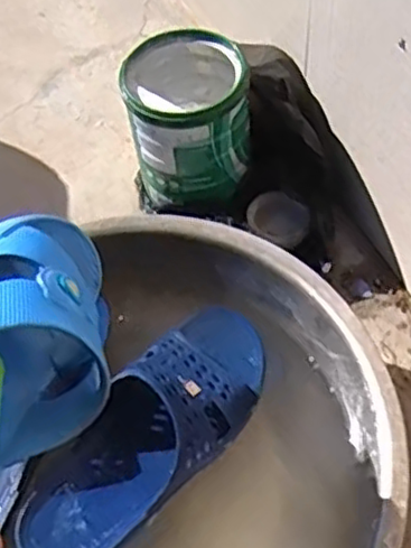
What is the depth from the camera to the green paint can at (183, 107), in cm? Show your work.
Edge pixels: (183, 28), (183, 207)
True span across the view ~ 19.3 cm
Span in the image = 207 - 28 = 179 px
Focal length ~ 760 px
Depth = focal length * true span / span in the image = 760 * 19.3 / 179 = 81.9 cm
